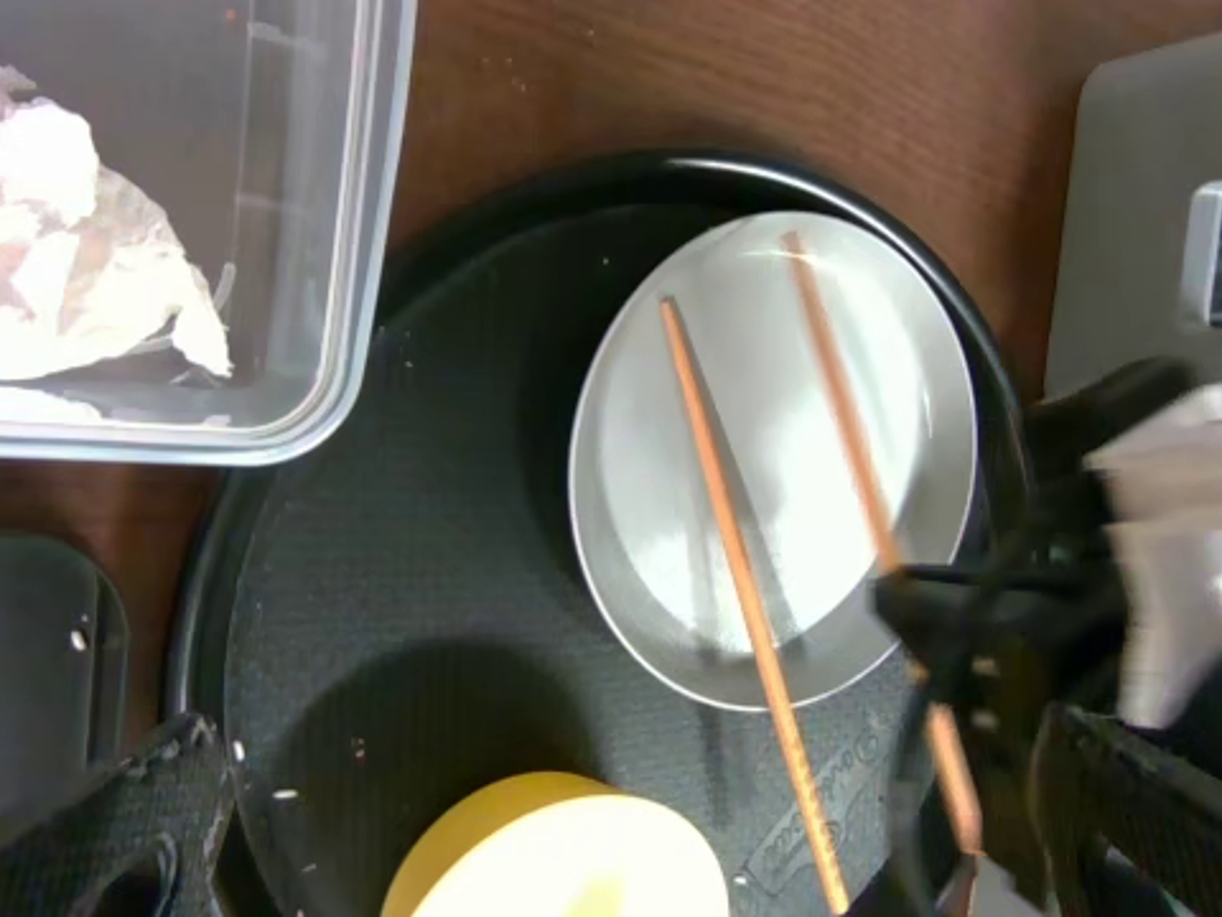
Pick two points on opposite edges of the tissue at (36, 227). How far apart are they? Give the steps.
Physical size: about 5.9 cm
Opposite edges: (32, 377), (41, 97)
Size in pixels = sqrt((41 - 32)^2 + (377 - 97)^2) = 280 px
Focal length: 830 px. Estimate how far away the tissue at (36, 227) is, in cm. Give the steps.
Depth = focal length * physical size / size in pixels = 830 * 5.9 / 280 = 17.5 cm
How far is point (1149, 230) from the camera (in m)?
0.37
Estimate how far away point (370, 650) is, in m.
0.27
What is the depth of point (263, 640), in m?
0.26
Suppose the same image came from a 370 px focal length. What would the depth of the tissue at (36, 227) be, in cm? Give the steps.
Depth = focal length * physical size / size in pixels = 370 * 5.9 / 280 = 7.8 cm
